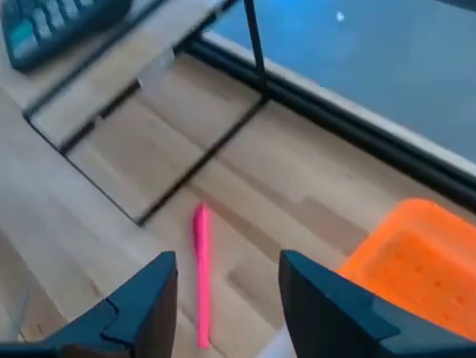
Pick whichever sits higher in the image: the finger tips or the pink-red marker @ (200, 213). the pink-red marker @ (200, 213)
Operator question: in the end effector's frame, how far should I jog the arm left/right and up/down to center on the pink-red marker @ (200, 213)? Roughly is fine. left 1 cm, down 8 cm
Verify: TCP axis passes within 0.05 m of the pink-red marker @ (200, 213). nope
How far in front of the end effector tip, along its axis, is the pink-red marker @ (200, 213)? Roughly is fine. 25 cm
